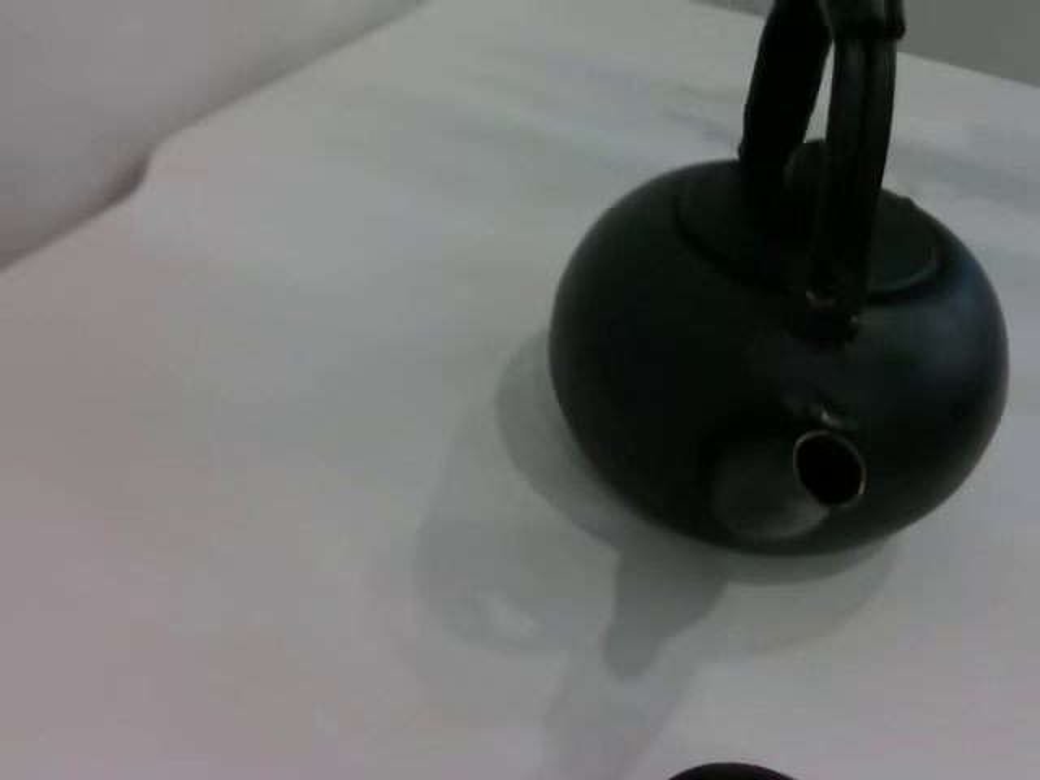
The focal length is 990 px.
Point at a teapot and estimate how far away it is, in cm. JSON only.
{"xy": [780, 374], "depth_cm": 24.0}
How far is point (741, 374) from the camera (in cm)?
24.3
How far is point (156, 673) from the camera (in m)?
0.247
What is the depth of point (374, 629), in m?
0.262
